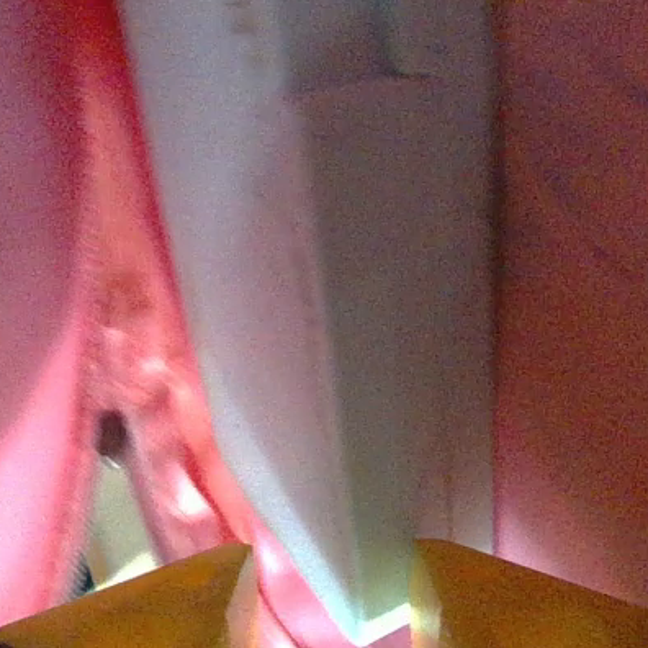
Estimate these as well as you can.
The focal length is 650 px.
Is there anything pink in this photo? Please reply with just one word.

Yes

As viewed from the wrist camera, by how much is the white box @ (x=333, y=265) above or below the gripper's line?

Estimate: 0.048 m up.

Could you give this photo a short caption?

Pale boxy object near two gripper fingertips

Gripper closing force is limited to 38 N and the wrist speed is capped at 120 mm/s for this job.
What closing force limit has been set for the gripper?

38 N

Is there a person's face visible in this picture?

No, there is no face in view.

